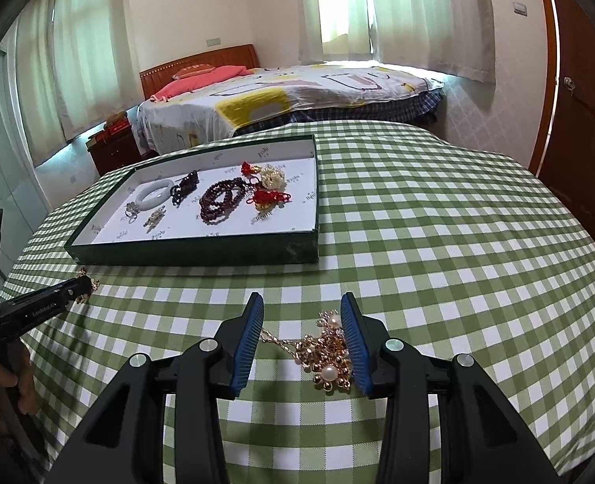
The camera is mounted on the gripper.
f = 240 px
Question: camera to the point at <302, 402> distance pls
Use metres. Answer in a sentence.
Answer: The point at <302, 402> appears at a camera distance of 0.118 metres.

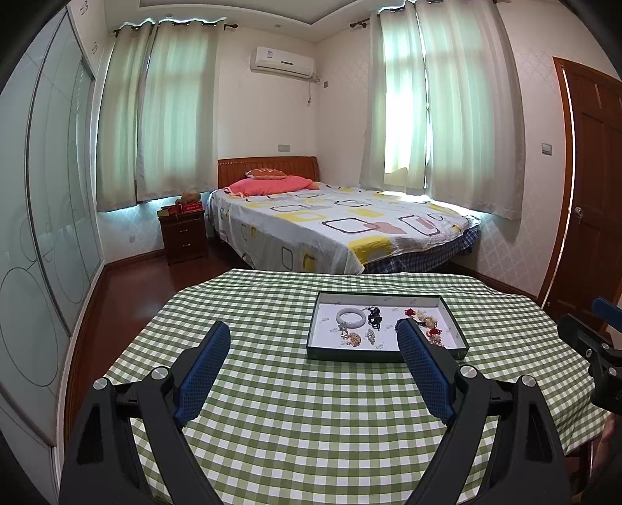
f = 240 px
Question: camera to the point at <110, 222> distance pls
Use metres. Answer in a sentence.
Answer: The point at <110, 222> appears at a camera distance of 1.766 metres.

